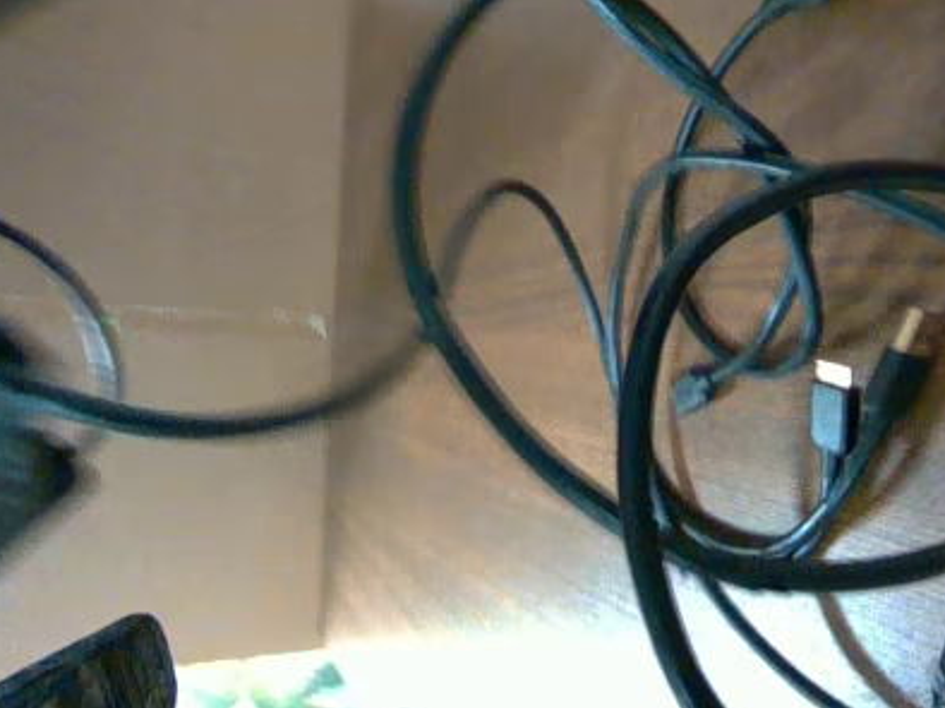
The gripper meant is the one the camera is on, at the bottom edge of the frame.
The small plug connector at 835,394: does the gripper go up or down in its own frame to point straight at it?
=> Shift down.
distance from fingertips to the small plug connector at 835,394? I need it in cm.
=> I estimate 16.6 cm.
